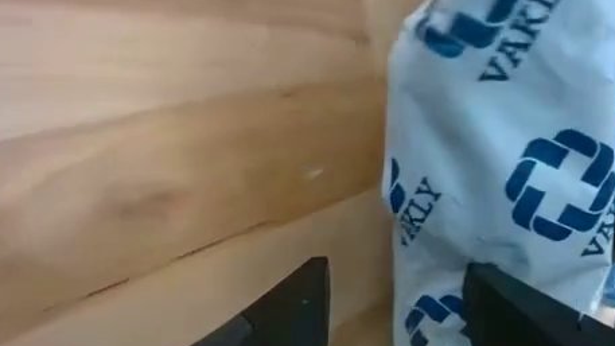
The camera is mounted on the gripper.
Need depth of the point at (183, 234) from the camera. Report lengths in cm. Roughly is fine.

I'd say 15 cm.

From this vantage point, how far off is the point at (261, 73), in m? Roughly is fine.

Looks like 0.17 m.

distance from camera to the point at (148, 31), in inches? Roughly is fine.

Somewhere near 6 in.

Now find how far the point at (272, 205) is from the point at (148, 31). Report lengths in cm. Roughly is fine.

About 7 cm.

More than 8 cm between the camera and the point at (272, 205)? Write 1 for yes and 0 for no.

1

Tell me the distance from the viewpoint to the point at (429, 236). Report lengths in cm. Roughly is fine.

11 cm or so.

